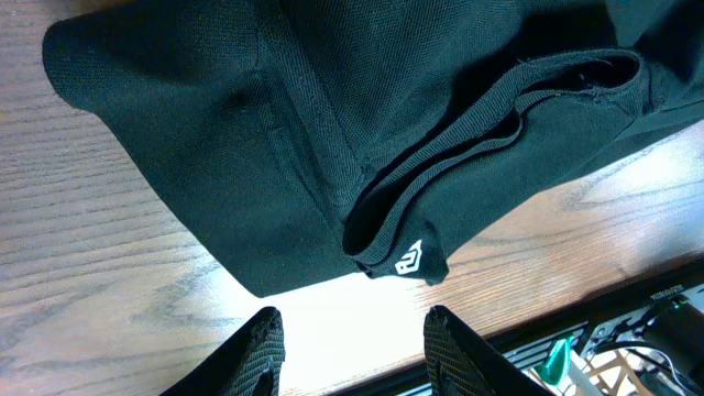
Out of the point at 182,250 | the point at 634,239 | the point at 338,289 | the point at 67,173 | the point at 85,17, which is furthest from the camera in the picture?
the point at 634,239

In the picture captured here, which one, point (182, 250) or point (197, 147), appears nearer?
point (197, 147)

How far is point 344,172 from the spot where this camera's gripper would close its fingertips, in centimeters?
6.6

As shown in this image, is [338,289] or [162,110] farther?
[338,289]

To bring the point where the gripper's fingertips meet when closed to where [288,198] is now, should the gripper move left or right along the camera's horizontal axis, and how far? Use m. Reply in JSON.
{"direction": "left", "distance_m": 0.034}

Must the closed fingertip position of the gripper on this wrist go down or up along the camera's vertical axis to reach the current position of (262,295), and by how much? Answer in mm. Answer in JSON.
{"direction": "down", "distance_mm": 27}

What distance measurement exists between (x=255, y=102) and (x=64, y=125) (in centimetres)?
7.6

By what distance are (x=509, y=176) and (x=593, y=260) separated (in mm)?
230

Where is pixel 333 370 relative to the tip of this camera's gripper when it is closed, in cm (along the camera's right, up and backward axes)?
(-1.7, -11.4, -21.0)

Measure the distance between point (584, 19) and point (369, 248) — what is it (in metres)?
0.160

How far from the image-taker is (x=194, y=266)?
200 mm

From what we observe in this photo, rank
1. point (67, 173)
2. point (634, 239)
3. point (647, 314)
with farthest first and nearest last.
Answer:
1. point (647, 314)
2. point (634, 239)
3. point (67, 173)

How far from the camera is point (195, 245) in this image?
0.192 m

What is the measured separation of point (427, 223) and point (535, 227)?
0.494 ft

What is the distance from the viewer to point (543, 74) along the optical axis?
0.526 ft

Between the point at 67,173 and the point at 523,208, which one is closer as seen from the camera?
the point at 67,173

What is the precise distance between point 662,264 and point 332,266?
0.406 meters

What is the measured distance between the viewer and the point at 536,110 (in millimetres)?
168

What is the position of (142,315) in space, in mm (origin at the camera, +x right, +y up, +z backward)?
(-125, -68, -207)

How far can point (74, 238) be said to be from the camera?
0.554 feet

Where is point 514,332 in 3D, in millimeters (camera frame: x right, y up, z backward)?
(166, -140, -371)

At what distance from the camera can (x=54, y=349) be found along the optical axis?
0.201 meters

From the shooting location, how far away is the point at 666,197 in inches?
12.76

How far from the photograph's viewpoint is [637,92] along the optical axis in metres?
0.181

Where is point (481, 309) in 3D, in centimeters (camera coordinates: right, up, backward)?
(11.6, -10.2, -32.8)

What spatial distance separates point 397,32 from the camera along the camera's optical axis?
0.394 ft

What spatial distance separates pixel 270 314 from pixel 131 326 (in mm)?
172
